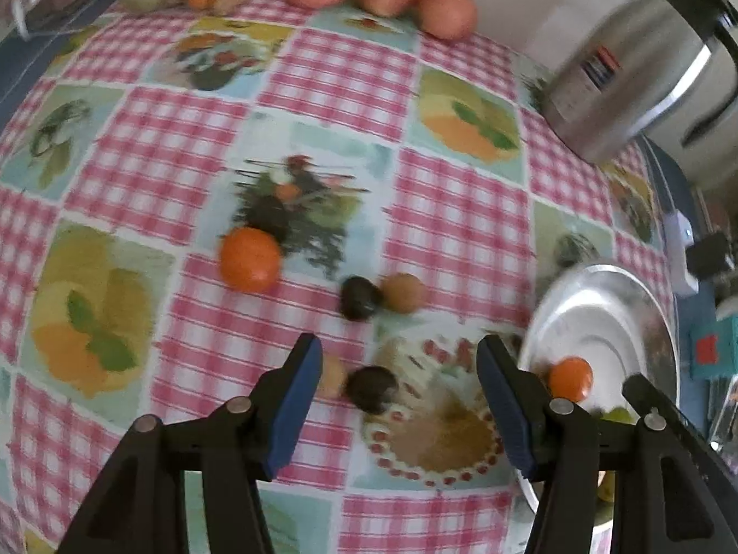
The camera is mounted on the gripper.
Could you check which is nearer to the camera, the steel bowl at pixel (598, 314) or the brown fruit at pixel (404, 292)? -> the brown fruit
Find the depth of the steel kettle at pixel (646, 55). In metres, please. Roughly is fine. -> 0.22m
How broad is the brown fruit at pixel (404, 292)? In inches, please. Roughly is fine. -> 1in
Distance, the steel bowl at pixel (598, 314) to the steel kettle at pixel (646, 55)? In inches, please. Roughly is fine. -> 10in
